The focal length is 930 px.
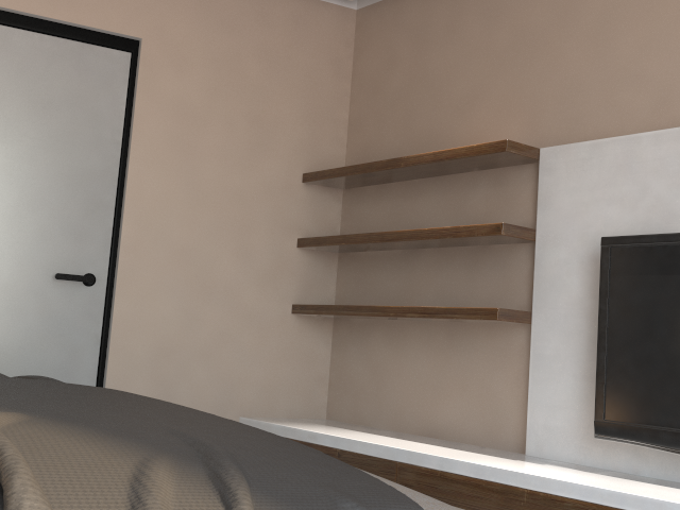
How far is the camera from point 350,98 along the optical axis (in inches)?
190

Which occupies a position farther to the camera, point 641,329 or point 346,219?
point 346,219

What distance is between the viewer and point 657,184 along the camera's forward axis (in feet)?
10.6

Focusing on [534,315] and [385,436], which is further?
[385,436]

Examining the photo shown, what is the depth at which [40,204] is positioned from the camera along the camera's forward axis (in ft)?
13.6

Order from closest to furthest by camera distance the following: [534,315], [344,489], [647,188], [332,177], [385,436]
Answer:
1. [344,489]
2. [647,188]
3. [534,315]
4. [385,436]
5. [332,177]

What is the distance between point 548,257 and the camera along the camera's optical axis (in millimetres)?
3599

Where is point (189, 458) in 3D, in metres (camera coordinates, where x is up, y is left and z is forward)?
(-0.24, 0.18, 1.11)

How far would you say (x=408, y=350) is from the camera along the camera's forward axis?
424cm

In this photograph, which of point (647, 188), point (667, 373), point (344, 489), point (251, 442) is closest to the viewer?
point (344, 489)

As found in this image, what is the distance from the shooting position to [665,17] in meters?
3.34

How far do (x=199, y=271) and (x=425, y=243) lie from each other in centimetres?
109

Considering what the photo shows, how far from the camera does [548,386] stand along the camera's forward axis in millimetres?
3531

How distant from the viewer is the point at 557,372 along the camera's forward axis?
3.51 meters

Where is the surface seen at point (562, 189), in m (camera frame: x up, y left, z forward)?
(0.25, -0.86, 3.58)

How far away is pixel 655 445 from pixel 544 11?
5.99 ft

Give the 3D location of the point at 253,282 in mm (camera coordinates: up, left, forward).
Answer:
(-129, 415, 4518)

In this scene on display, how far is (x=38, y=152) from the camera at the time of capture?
13.6ft

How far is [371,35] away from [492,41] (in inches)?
34.7

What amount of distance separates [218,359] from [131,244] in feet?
2.21

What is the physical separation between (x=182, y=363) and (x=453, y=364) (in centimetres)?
125

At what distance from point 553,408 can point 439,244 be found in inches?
35.4

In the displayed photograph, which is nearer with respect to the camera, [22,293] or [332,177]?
[22,293]
